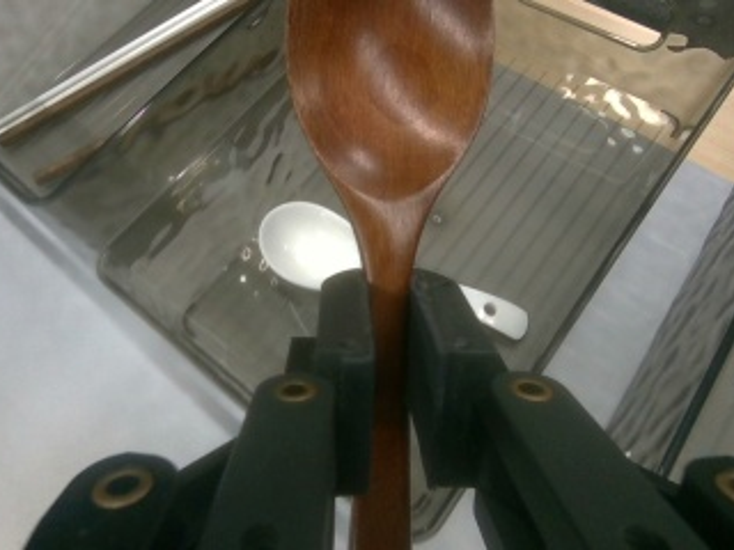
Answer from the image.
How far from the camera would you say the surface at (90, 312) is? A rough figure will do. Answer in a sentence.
Seen from the camera, the surface at (90, 312) lies at a depth of 260 mm.
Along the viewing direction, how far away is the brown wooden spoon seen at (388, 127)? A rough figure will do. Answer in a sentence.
The brown wooden spoon seen at (388, 127) has a depth from the camera of 87 mm.
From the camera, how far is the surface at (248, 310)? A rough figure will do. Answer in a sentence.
The distance between the lens and the surface at (248, 310) is 253 mm.
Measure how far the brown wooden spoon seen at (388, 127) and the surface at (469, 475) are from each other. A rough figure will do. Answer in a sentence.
distance from the brown wooden spoon seen at (388, 127) to the surface at (469, 475) is roughly 58 mm
